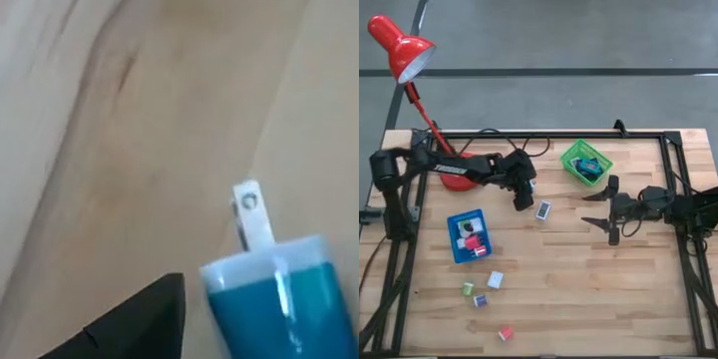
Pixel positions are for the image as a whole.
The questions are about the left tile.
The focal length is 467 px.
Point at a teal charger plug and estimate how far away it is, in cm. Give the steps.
Position in the image: (284, 332)
Edge pixels: (213, 316), (337, 280)
Size in pixels = √((337 - 213)² + (316 - 280)²) = 129 px
Real size ≈ 2.7 cm
Distance = focal length · real size / size in pixels = 467 · 2.7 / 129 = 9.8 cm
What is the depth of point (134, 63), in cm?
13.5
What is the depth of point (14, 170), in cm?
12.9
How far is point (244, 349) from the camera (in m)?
0.09
